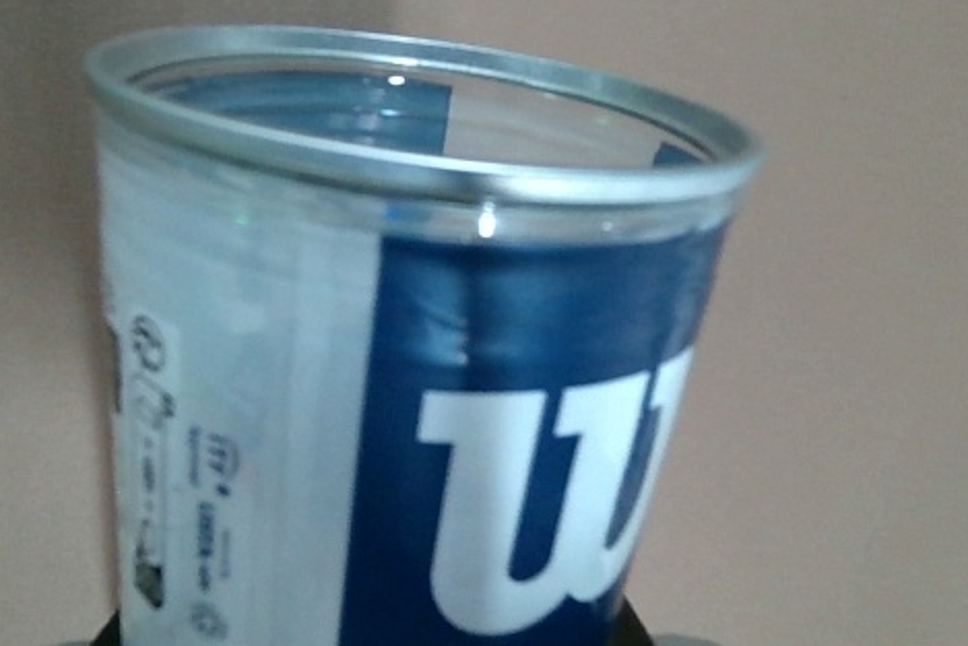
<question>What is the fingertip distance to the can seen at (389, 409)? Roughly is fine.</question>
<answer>4 inches</answer>
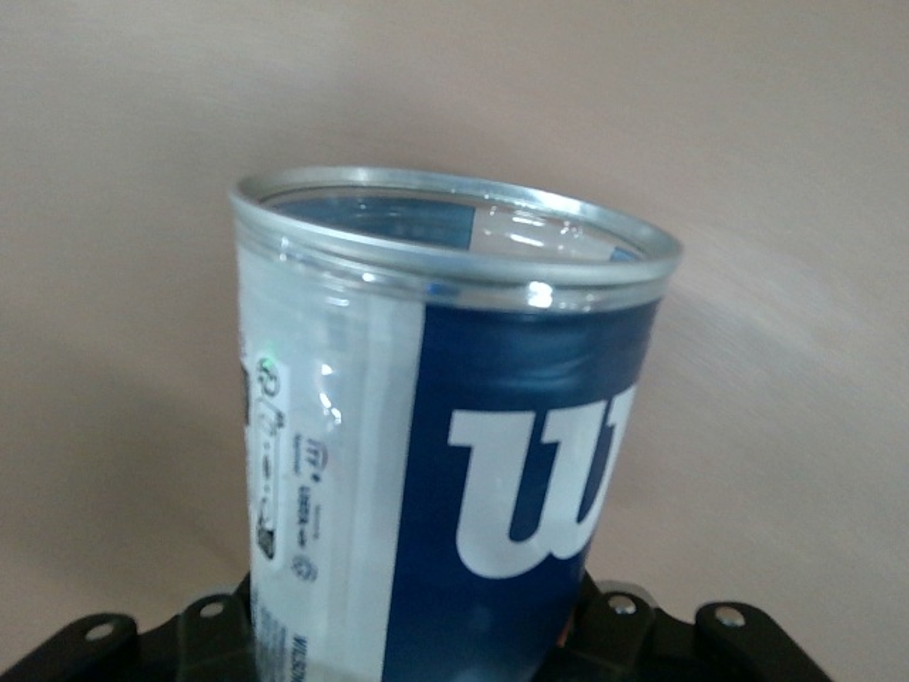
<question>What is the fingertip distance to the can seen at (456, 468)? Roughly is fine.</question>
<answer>3 inches</answer>
